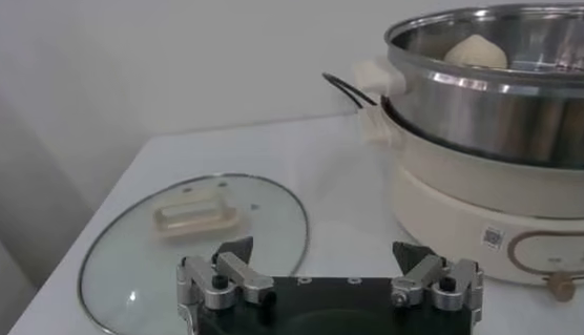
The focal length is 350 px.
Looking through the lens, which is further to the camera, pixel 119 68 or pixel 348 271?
pixel 119 68

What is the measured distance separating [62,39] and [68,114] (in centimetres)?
14.8

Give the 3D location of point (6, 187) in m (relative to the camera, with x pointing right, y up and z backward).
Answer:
(-0.624, -0.043, -0.775)

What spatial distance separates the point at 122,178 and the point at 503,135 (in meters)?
0.576

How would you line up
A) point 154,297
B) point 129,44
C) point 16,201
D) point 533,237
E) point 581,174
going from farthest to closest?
point 16,201, point 129,44, point 154,297, point 533,237, point 581,174

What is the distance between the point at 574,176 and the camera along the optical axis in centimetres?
26.2

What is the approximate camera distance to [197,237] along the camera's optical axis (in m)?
0.449

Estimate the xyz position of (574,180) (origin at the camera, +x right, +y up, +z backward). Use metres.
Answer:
(0.226, -0.010, -0.265)

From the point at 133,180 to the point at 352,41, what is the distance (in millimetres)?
467

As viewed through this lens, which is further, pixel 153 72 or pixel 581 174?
pixel 153 72

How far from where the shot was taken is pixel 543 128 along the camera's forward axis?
254 mm

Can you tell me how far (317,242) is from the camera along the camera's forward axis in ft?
1.418

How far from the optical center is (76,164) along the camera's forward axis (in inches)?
29.72

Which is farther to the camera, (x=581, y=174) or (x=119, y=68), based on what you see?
(x=119, y=68)

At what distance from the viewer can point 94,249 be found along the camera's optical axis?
1.499 ft

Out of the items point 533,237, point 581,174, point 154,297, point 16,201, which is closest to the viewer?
point 581,174

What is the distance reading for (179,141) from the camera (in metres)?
0.704

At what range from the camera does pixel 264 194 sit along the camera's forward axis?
20.46 inches

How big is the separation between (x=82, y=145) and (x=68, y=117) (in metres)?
0.065

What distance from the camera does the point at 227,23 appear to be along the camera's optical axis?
0.624m

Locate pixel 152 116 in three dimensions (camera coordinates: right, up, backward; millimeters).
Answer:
(-282, 104, -709)

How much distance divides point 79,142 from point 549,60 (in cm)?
83.7

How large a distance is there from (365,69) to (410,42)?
10.7 centimetres
